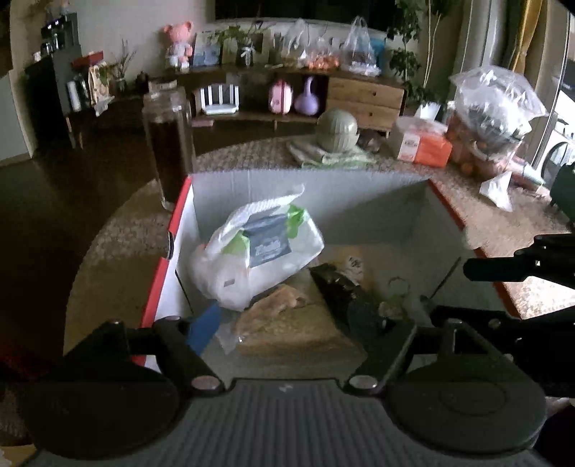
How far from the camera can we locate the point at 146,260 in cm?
31.5

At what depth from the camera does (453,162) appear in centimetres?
56.8

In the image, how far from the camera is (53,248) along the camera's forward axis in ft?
3.245

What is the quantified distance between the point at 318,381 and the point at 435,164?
0.626 meters

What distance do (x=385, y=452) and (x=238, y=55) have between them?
1911 mm

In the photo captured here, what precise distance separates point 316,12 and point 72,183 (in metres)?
1.973

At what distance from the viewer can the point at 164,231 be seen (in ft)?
1.162

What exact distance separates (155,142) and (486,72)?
0.682 metres

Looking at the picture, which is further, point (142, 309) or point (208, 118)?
point (208, 118)

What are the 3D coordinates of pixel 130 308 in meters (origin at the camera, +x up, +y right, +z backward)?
(-0.078, -0.177, -0.264)

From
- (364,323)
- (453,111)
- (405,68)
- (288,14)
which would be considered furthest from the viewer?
(405,68)

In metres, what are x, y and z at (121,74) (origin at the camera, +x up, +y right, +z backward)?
(1.306, -1.301, -1.538)

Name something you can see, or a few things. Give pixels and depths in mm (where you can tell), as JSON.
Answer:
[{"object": "tan bag", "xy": [276, 305], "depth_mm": 200}, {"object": "speckled table", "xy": [484, 223], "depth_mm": 413}, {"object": "grey-green lidded pot", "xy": [337, 129], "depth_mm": 484}, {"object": "open box", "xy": [308, 187], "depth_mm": 286}, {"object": "black packet", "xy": [341, 287], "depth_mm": 207}, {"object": "tall dark glass jar", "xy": [168, 143]}]

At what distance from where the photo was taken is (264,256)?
22.7cm

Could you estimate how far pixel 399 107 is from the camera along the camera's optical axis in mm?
1499

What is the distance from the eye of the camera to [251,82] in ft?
5.447

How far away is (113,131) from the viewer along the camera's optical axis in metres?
1.744

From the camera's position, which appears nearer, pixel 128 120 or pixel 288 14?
pixel 288 14
